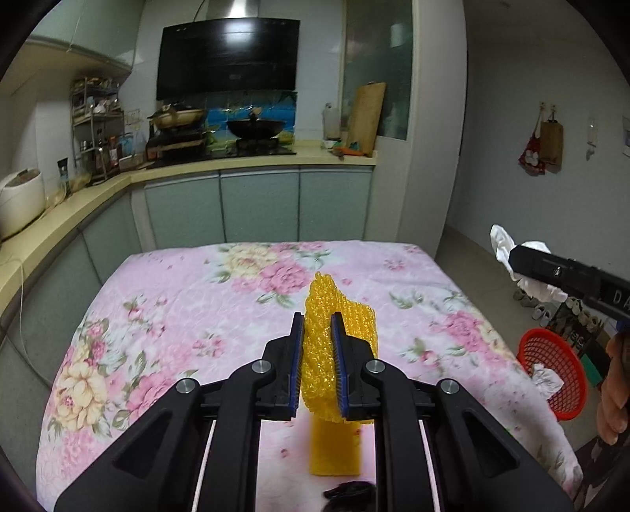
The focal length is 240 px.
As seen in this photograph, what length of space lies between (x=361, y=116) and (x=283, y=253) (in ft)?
3.49

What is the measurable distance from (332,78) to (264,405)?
178.0 centimetres

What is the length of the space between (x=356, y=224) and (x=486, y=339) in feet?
3.52

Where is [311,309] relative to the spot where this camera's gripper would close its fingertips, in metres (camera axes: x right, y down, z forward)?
(-0.001, -0.010, -0.007)

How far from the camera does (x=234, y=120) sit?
1.00 metres

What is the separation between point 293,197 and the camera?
111.2cm

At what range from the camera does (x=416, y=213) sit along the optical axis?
1035mm

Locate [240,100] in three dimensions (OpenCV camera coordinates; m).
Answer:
(-0.459, -1.006, 1.224)

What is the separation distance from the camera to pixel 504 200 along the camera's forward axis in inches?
62.66

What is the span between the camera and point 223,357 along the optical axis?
0.26 m

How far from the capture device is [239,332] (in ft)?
0.95

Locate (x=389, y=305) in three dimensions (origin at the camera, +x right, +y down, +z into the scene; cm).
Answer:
(11.3, 6.5, 35.1)

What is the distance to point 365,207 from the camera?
4.130 ft

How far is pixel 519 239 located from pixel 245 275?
7.167ft

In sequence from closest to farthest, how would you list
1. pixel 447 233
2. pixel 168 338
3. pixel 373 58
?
pixel 168 338
pixel 373 58
pixel 447 233

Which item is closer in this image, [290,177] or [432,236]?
[290,177]

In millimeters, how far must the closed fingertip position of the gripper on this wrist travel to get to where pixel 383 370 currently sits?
60

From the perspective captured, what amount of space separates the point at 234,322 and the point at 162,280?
162 millimetres

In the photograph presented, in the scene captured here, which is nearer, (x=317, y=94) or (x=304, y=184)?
(x=304, y=184)

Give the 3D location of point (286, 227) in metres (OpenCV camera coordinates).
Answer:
(-0.135, -0.170, 1.183)

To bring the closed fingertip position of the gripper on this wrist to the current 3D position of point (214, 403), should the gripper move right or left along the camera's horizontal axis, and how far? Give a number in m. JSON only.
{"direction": "left", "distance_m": 0.033}

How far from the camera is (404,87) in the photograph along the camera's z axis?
0.79 m

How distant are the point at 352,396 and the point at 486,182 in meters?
2.43

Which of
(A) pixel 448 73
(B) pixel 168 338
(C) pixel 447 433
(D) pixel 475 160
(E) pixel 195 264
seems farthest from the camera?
(D) pixel 475 160

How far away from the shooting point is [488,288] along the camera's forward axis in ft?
5.01

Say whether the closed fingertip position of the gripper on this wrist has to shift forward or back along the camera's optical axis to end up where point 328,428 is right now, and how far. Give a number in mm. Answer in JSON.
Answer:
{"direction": "forward", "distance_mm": 51}

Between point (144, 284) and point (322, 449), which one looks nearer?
point (322, 449)
